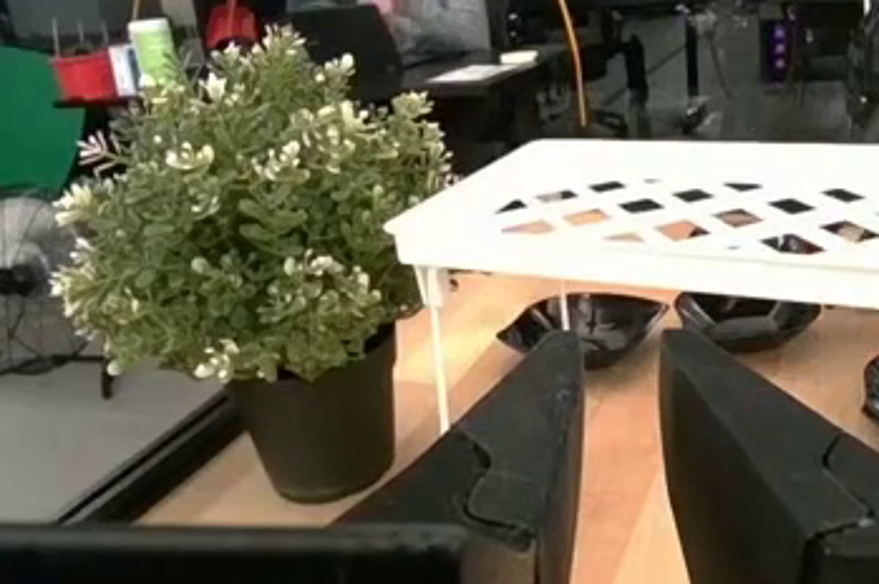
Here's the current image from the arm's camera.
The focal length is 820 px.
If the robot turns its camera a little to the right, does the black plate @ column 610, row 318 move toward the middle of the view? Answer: Yes
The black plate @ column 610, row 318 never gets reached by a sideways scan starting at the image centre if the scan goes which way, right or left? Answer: Left
